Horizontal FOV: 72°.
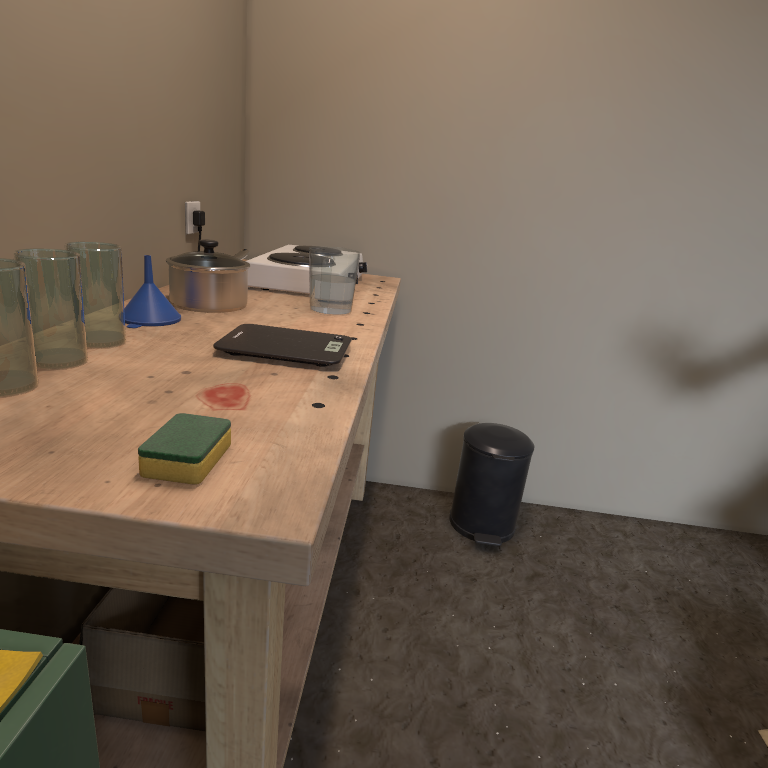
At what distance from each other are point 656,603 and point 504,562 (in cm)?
48.5

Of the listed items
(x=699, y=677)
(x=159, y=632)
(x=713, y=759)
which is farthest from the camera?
(x=699, y=677)

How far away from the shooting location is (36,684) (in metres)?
0.383

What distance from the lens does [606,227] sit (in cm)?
180.5

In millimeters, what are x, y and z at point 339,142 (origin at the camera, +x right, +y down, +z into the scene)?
(-149, -810, 1782)

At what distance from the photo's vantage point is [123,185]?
3.688ft

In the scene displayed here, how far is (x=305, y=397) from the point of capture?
77.2 centimetres

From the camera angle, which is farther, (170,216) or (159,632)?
(170,216)

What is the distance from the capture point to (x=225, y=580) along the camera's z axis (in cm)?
53.3

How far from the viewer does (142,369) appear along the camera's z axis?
806mm

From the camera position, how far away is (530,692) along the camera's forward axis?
53.03 inches

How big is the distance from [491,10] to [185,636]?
1.890 metres

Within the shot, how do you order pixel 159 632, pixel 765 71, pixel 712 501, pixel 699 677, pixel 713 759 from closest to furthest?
pixel 159 632 → pixel 713 759 → pixel 699 677 → pixel 765 71 → pixel 712 501

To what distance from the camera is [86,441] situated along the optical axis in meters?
0.589

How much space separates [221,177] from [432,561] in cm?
140.9

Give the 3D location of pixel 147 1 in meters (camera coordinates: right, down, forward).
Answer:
(-0.501, -0.810, 1.126)

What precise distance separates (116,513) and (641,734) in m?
1.373

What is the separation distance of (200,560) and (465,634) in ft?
4.014

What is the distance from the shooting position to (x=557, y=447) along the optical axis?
6.880 feet

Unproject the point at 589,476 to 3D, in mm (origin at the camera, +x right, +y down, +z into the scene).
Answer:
(824, 371, 2129)

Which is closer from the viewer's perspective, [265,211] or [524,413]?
[265,211]

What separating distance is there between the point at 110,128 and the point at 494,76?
3.886 ft

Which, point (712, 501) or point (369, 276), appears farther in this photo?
point (712, 501)
